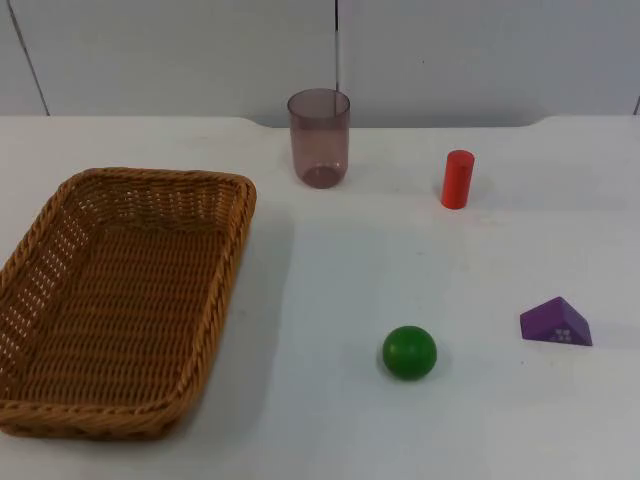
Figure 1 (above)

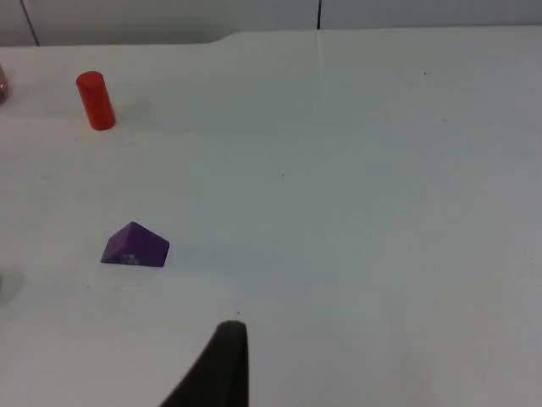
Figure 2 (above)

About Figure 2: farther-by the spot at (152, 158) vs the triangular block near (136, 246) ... 112 millimetres
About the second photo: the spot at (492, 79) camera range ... 659 millimetres
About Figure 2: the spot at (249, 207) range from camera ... 523 millimetres
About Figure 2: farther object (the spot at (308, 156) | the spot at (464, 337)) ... The spot at (308, 156)
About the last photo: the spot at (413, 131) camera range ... 595 millimetres
